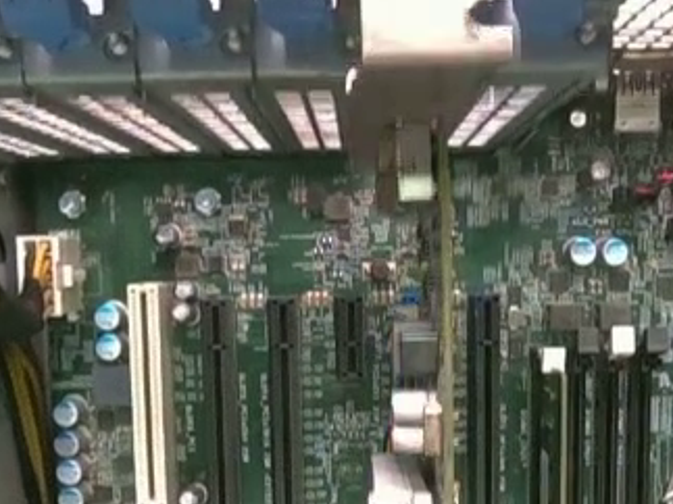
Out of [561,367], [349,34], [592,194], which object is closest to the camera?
[349,34]

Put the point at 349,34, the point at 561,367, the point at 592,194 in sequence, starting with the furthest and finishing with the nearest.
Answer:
the point at 592,194 > the point at 561,367 > the point at 349,34

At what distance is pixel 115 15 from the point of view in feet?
0.48

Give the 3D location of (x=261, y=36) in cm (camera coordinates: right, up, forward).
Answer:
(-1.3, 3.7, 14.7)

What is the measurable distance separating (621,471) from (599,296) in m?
0.06

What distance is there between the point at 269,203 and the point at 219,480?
88mm

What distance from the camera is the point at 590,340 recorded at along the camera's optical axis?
236 millimetres

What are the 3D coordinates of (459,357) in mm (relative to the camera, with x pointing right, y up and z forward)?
(38, -33, 252)

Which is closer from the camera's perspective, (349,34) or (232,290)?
(349,34)

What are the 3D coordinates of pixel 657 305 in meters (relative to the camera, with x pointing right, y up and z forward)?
(0.100, -0.017, 0.253)

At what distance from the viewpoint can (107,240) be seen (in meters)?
0.26

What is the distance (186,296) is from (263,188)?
0.135 ft

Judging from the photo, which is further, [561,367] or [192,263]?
[192,263]

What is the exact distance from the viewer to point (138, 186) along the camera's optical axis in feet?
0.85

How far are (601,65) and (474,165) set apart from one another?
0.11m

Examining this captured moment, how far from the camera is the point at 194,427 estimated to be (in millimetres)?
257

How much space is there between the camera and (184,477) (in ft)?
0.84

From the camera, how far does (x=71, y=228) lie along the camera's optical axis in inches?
10.25

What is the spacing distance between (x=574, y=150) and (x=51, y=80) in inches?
6.35

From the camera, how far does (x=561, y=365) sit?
234 millimetres

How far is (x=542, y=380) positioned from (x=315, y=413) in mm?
71

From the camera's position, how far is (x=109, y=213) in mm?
260
